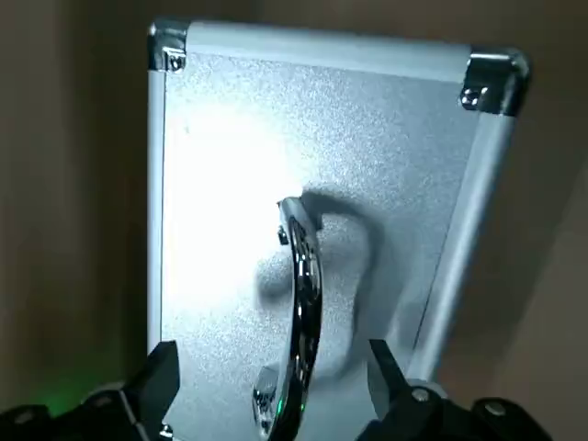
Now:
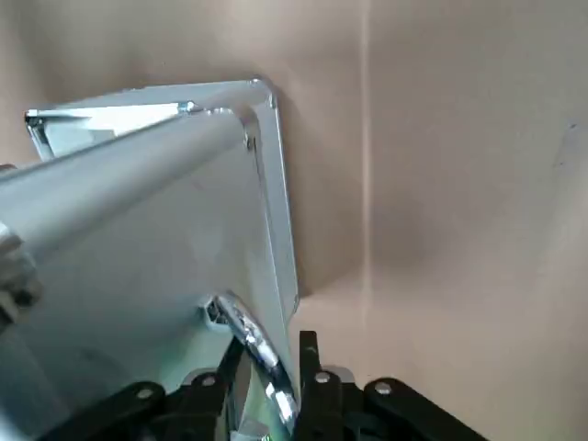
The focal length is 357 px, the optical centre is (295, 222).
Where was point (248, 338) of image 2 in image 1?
moved
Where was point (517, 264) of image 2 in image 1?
out of view
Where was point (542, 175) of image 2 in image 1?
out of view
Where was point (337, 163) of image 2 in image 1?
[507, 200]
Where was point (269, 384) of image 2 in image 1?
moved
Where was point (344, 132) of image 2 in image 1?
[529, 166]
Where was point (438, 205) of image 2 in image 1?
out of view
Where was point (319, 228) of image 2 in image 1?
hidden
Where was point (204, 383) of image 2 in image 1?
on the gripper
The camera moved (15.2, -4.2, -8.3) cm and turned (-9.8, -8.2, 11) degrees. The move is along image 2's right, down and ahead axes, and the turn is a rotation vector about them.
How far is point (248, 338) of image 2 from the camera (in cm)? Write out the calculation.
In image 1: it moved, so can't triangulate
Depth ≈ 13.9 cm
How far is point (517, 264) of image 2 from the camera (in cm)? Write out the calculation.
In image 1: out of view, so can't triangulate
Depth ≈ 30.8 cm
